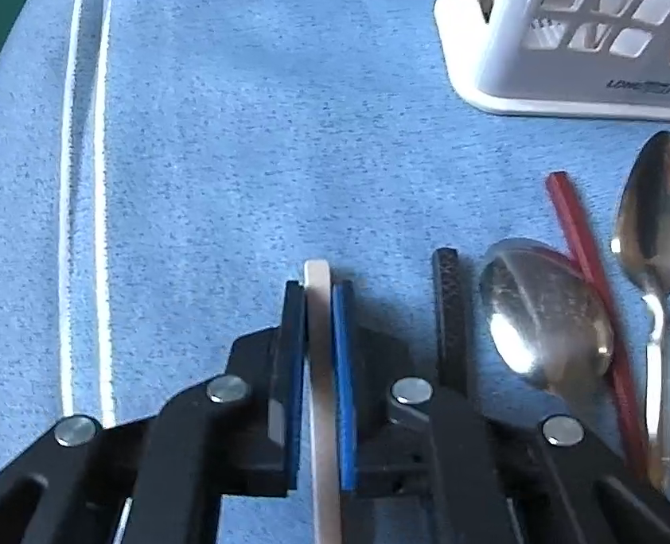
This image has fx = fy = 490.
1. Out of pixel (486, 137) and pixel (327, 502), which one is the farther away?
pixel (486, 137)
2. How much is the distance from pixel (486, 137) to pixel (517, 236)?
approximately 1.5 in
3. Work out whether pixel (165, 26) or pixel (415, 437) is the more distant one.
pixel (165, 26)
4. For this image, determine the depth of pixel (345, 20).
approximately 6.8 in
